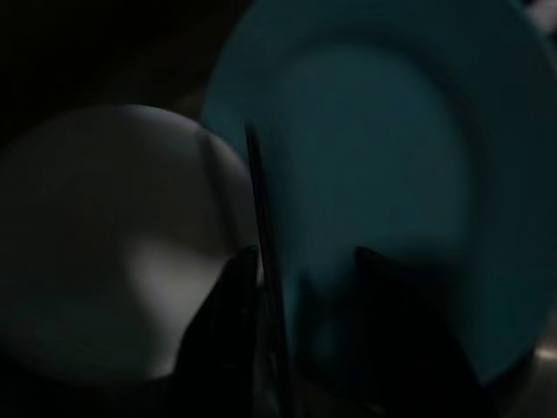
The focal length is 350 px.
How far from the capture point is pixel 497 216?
0.128 meters

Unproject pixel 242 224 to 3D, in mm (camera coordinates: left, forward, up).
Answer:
(21, 204, -13)

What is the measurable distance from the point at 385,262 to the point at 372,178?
0.232ft

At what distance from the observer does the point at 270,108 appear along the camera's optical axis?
0.661 feet

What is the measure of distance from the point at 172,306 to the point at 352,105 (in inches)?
5.84

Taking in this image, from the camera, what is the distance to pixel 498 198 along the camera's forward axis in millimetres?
128

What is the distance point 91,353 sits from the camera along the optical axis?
0.630ft

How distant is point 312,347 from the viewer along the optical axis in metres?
0.176

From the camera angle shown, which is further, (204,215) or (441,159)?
(204,215)

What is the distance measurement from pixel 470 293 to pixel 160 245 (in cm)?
16.0

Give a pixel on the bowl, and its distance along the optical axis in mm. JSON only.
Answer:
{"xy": [105, 244], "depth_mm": 200}

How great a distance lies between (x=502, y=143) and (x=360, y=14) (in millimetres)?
78

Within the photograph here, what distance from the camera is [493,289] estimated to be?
123 millimetres

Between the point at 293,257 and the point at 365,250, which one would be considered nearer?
the point at 365,250

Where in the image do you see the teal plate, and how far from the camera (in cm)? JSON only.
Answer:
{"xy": [392, 173], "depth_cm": 15.8}

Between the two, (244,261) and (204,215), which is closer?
(244,261)

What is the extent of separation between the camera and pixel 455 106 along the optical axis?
13.9 centimetres

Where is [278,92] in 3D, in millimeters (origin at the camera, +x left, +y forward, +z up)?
(0, 195, 61)

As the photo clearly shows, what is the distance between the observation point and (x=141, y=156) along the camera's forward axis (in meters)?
0.205
